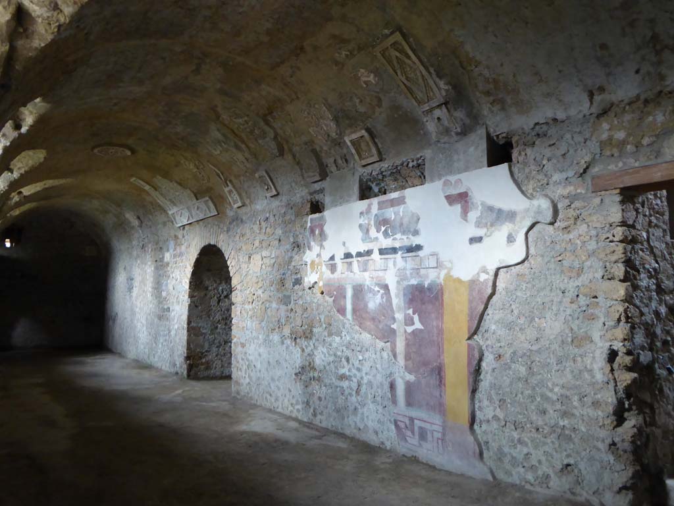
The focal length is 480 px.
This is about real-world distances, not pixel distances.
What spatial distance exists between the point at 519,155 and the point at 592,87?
646 mm

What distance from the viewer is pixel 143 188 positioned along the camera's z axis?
8680 millimetres

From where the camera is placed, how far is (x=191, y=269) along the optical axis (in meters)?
8.16

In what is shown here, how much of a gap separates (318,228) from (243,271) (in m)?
1.74

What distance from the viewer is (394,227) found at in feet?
14.4

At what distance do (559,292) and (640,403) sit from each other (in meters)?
0.82

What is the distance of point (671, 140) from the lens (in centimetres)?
285

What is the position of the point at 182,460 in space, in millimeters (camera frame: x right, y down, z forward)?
(-1337, 1794, 4137)

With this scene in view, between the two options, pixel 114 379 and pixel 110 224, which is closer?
pixel 114 379

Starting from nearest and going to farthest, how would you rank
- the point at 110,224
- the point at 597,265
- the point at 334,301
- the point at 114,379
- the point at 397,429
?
the point at 597,265 → the point at 397,429 → the point at 334,301 → the point at 114,379 → the point at 110,224

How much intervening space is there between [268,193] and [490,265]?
3353mm

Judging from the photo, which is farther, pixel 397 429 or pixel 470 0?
pixel 397 429

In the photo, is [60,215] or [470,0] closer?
[470,0]

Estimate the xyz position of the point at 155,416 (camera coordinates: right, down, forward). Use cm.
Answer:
(-213, 193, 562)

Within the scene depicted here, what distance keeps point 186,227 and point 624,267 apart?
23.2ft

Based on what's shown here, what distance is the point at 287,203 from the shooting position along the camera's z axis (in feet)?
19.4

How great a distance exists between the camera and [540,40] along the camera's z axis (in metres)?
3.13

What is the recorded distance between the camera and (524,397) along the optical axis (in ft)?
11.1

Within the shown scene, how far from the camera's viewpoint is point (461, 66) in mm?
3600

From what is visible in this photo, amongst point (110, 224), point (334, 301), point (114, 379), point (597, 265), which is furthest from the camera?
point (110, 224)

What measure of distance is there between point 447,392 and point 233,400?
11.6 feet

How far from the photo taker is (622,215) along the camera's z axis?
3.05 metres

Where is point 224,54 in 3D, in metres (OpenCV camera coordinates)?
(-1.03, -1.82, 4.38)
